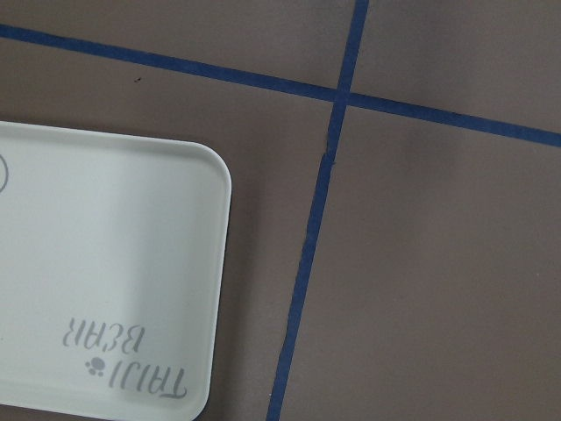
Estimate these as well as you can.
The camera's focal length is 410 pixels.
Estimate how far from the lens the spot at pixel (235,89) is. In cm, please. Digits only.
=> 31.7
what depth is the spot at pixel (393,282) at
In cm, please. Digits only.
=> 31.9
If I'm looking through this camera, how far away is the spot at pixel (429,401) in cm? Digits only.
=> 32.2
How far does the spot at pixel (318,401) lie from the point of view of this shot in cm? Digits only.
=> 32.4
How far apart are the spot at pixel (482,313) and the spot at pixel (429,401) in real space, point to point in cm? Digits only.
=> 8.2
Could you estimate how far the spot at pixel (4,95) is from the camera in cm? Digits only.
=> 32.4
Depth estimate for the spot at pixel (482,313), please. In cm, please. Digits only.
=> 31.8
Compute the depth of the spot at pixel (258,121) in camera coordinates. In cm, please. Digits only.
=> 31.7
